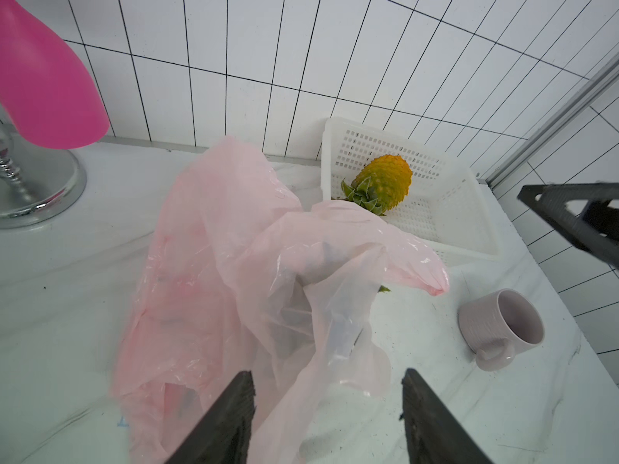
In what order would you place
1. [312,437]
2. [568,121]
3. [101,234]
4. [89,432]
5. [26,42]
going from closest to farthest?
[26,42]
[89,432]
[312,437]
[101,234]
[568,121]

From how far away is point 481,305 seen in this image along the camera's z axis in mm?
444

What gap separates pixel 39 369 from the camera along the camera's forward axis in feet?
0.930

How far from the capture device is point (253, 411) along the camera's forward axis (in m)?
0.087

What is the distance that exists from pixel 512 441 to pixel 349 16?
67.1 centimetres

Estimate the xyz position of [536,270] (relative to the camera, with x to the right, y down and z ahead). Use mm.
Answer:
(563, 90, 626)

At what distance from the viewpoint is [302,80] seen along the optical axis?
0.479 metres

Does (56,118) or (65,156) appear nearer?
(56,118)

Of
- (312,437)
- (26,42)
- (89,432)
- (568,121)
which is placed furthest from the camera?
(568,121)

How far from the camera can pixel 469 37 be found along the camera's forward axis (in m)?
0.459

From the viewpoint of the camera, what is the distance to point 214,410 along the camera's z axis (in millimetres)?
68

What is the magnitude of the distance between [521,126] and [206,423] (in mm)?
862

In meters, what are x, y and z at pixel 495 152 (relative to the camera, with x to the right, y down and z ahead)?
(0.516, -0.207, 0.705)

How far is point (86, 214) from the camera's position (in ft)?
1.255

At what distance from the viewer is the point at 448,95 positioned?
545mm

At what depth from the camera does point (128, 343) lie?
1.034ft

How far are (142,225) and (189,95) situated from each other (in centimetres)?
23.3

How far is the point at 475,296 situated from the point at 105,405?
608 mm

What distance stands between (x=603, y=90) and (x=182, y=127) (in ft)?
3.028

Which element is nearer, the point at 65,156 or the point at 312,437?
the point at 312,437

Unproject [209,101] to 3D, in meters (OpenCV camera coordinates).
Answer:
(-0.182, -0.223, 0.484)

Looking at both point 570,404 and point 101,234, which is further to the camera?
point 570,404

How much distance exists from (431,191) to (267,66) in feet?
1.473
